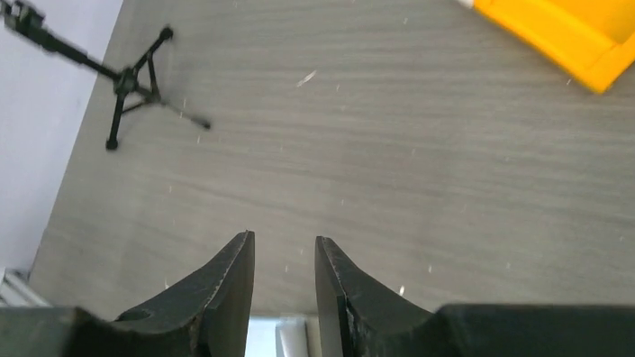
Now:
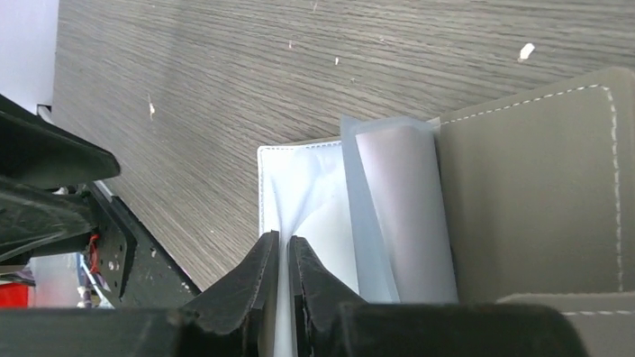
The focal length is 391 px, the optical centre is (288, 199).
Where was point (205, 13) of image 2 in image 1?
[222, 238]
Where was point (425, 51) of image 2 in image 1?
hidden
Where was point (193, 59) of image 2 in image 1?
hidden
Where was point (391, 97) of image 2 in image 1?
hidden
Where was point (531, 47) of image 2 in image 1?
[403, 288]
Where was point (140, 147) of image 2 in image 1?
hidden
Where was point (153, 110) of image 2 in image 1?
hidden
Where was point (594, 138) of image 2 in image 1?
hidden
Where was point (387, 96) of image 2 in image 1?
hidden
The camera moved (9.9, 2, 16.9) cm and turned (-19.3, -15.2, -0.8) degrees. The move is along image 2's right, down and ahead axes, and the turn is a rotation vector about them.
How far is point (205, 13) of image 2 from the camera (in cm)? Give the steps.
In image 1: (222, 238)
Lens distortion: small
Corrected for the turn = (222, 238) rotated by (19.3, 15.2, 0.8) degrees = (328, 104)
Disparity in x = 328 - 205 = 123 px
Pixels from centre = 328 - 288 = 40 px
Depth = (focal length × move right - pixels from centre × move ahead) / disparity = (391 × 9.9 - 40 × 16.9) / 123 = (3870.9 - 676) / 123 = 3194.9 / 123 = 26.0 cm
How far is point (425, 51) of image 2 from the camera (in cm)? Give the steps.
In image 1: hidden, so can't triangulate
Depth by eye ≈ 15.1 cm
